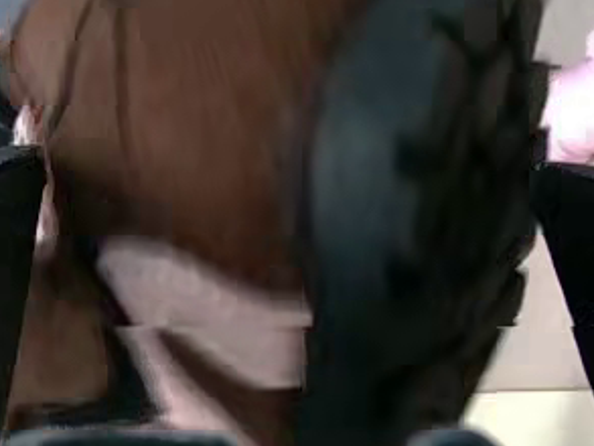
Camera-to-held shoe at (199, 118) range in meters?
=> 0.089
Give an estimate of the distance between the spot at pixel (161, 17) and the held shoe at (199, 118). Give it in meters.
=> 0.013
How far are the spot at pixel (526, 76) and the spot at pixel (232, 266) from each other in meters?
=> 0.041
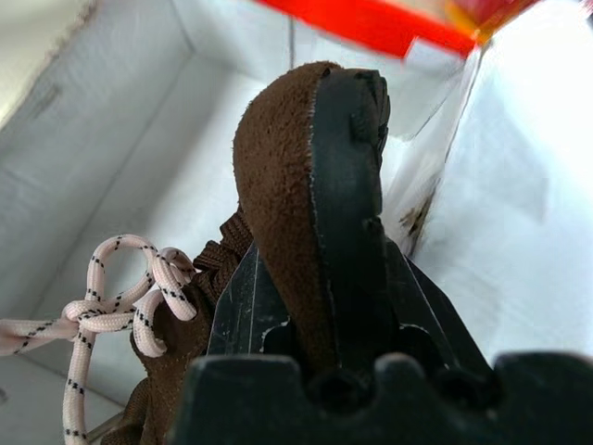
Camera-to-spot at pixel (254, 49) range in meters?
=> 0.224
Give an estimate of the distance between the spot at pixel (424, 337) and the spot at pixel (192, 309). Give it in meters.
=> 0.058
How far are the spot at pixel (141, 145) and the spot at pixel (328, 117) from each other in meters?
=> 0.212
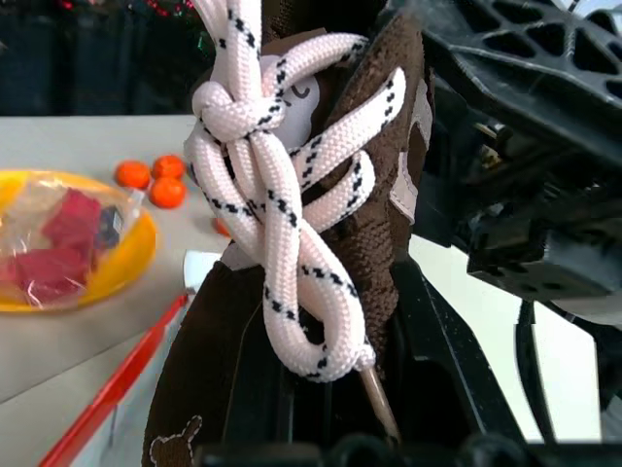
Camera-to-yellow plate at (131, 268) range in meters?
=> 0.355
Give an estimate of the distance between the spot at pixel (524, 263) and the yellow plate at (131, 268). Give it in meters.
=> 0.339
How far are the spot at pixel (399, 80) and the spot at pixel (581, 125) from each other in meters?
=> 0.036
